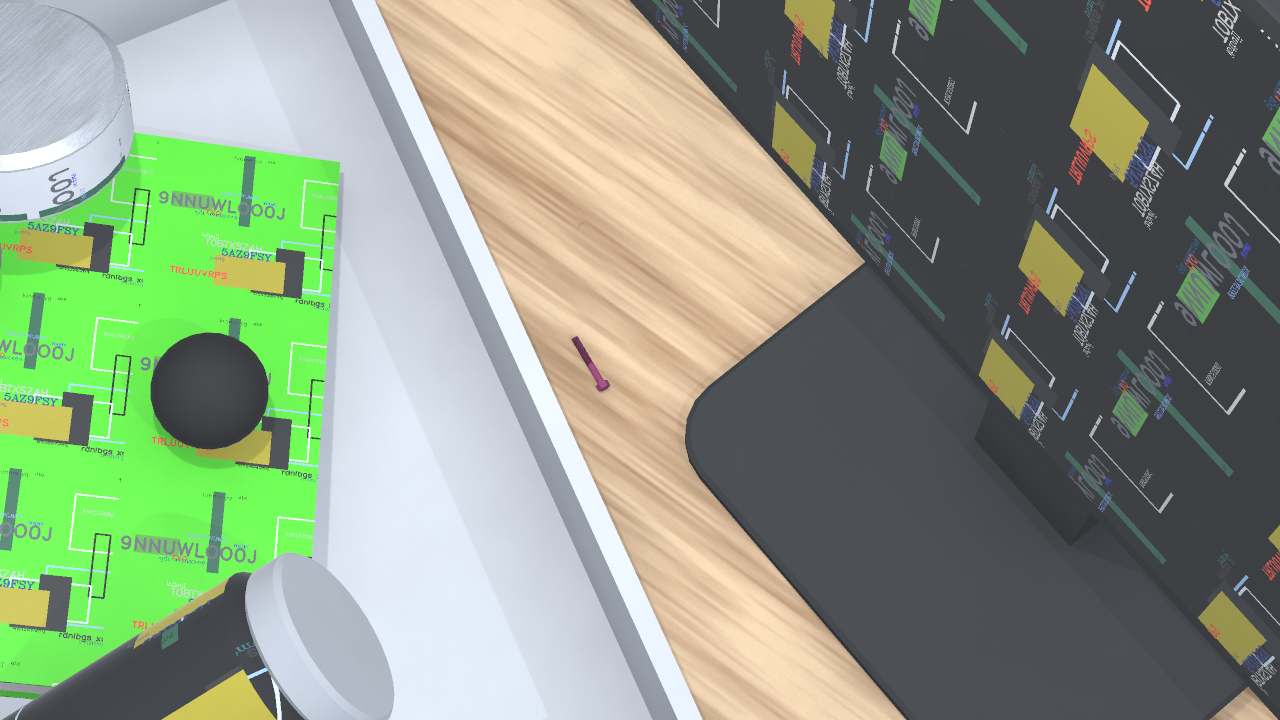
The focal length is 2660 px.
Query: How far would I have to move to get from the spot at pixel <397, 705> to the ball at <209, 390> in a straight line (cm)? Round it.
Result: 15 centimetres
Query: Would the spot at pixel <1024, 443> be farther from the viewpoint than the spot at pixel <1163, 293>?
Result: Yes
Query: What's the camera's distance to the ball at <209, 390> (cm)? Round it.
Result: 95 centimetres
